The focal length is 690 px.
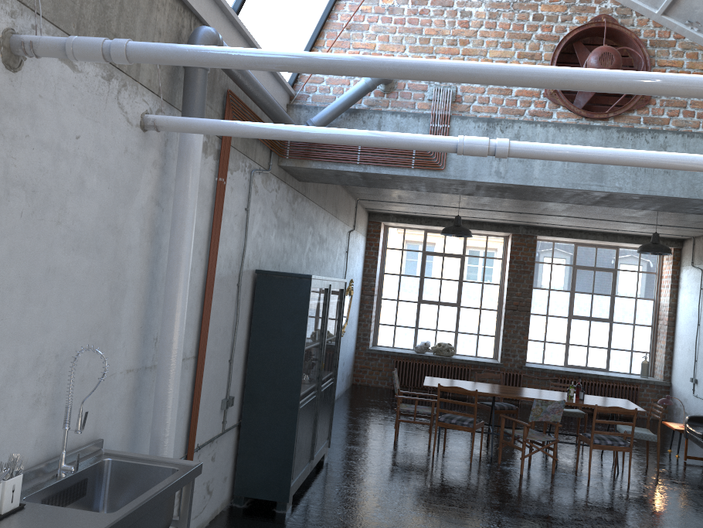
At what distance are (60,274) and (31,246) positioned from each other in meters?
0.29

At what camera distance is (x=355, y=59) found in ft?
8.73

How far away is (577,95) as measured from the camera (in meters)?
7.12

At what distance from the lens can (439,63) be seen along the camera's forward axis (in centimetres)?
261

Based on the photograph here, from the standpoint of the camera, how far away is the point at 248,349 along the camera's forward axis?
688 cm

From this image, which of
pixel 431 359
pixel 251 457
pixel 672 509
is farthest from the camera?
pixel 431 359

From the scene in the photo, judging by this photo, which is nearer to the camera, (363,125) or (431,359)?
(363,125)

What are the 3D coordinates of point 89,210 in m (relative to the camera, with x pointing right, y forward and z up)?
(-1.38, 3.64, 0.28)

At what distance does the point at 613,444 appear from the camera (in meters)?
9.00

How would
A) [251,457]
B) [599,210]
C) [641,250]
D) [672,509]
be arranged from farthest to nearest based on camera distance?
[599,210]
[641,250]
[672,509]
[251,457]

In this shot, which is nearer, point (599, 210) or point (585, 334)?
point (599, 210)

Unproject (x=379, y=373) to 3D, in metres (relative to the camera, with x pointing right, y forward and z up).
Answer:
(0.64, 15.40, -2.44)

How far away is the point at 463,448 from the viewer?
1007 centimetres

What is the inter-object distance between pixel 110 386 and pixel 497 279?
1276cm

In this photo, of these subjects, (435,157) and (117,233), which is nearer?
(117,233)

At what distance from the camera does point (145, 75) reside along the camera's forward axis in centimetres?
412

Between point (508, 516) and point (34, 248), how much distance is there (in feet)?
18.7

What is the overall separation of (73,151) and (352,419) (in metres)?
8.72

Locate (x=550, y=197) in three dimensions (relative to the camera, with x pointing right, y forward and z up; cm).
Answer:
(222, 759, 74)

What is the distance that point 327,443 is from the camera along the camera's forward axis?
28.9 feet

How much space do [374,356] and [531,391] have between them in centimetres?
555

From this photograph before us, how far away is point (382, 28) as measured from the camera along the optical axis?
7.32 metres

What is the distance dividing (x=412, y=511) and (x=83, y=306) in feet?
14.9
